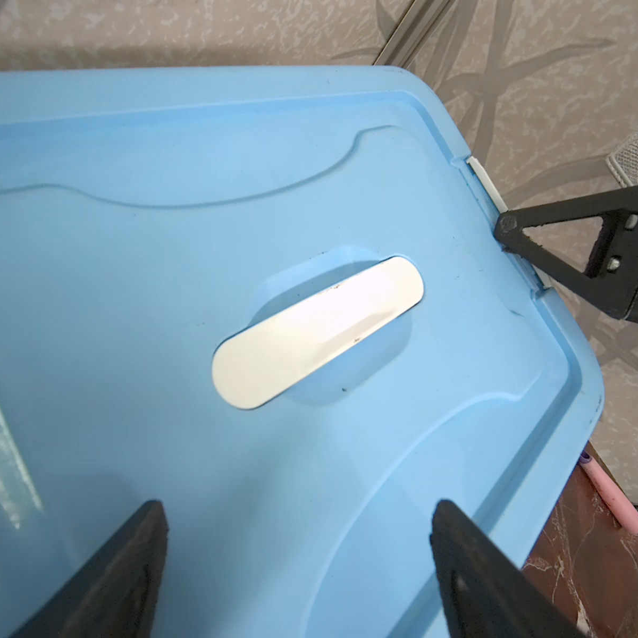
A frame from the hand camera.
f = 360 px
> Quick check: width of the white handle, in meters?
I'd put it at 0.024 metres.
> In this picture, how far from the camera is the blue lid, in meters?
Looks like 0.110 metres.
